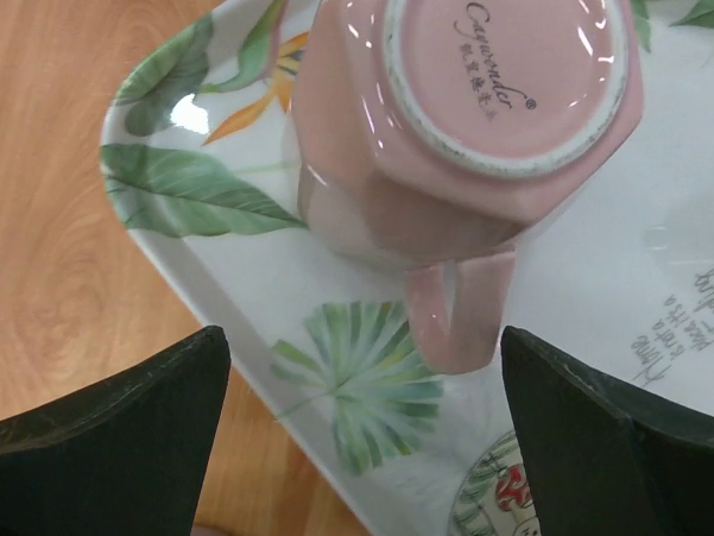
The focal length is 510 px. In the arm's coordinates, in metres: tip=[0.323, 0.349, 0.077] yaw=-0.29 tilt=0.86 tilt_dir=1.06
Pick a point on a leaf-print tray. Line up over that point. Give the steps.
Leaf-print tray: pixel (649, 288)
Going straight down, the gripper lands at: (322, 322)
Offset right in the picture ≈ 0.143 m
Offset up in the picture ≈ 0.011 m
Picture right, in the arm's axes = (cos(yaw), sin(yaw)) = (cos(-0.29), sin(-0.29)) = (0.958, -0.286)
Picture up, in the arm's axes = (-sin(yaw), cos(yaw)) = (0.286, 0.958)
Move = offset right × picture right + offset up × picture up = 0.143 × (0.958, -0.286) + 0.011 × (0.286, 0.958) = (0.140, -0.030) m
New position = tip + move = (0.323, 0.349) + (0.140, -0.030) = (0.463, 0.319) m
Length of the move = √(0.140² + (-0.030)²) = 0.143 m
Lined up to begin with (within 0.02 m)? 0.143 ≥ 0.02, so no
